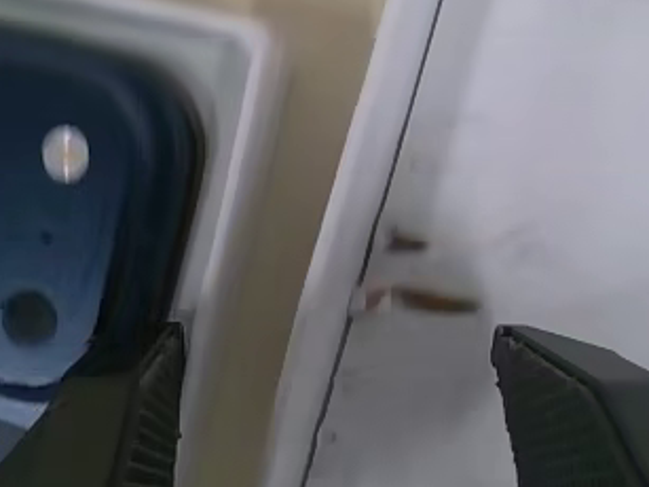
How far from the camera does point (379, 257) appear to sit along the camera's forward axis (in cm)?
10.5

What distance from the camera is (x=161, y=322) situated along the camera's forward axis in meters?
0.098

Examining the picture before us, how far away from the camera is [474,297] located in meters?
0.105

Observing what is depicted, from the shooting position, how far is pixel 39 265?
0.315 ft

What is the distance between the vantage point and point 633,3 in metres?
0.104

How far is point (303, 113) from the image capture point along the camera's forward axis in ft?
0.360

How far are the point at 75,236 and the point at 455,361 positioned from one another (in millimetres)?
49

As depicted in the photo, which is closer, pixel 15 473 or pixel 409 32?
pixel 15 473

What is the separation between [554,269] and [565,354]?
19 millimetres

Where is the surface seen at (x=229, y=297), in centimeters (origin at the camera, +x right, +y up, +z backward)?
(-1.2, -0.7, -10.7)

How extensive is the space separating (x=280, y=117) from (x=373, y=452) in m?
0.044

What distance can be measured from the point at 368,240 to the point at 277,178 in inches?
0.58

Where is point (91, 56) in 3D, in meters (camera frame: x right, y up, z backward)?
(-0.028, 0.022, -0.098)

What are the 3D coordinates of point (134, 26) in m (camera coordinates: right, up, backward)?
(-0.024, 0.027, -0.104)

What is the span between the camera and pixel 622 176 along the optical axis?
0.104 meters

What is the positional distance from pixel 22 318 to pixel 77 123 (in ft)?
0.078

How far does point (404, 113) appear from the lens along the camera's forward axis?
10.5cm

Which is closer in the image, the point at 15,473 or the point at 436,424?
the point at 15,473

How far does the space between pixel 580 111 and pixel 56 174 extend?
0.208ft

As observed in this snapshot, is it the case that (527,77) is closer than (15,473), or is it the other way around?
(15,473)

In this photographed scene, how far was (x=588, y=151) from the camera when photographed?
105mm
